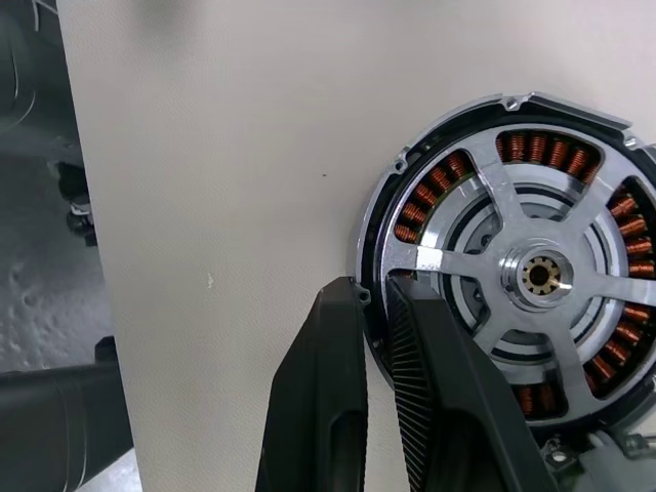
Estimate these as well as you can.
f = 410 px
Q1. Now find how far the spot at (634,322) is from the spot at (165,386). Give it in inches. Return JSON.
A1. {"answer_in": 5.0}

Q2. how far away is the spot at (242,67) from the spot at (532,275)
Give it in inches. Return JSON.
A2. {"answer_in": 4.0}

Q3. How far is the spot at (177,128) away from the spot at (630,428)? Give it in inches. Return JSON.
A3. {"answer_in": 5.7}

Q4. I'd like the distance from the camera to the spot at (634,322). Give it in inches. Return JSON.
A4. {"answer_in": 4.0}

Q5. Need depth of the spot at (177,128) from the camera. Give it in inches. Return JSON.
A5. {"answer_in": 4.7}

